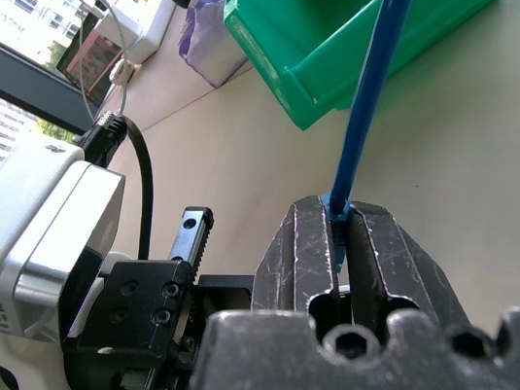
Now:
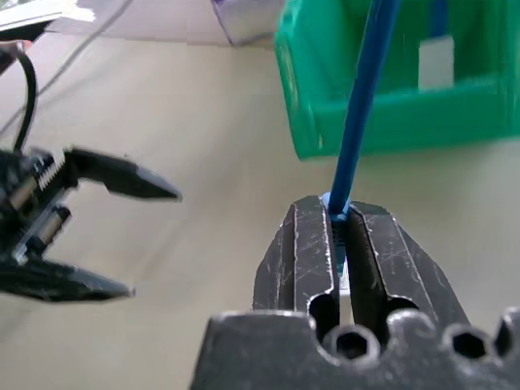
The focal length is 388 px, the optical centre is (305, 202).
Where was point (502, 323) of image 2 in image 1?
on the gripper
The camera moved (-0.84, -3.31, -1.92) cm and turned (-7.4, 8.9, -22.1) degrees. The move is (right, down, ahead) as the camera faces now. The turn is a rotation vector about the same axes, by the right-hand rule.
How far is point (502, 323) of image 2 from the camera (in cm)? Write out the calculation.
Match in image 1: it moves with the camera, so can't triangulate
Estimated depth ≈ 5.1 cm
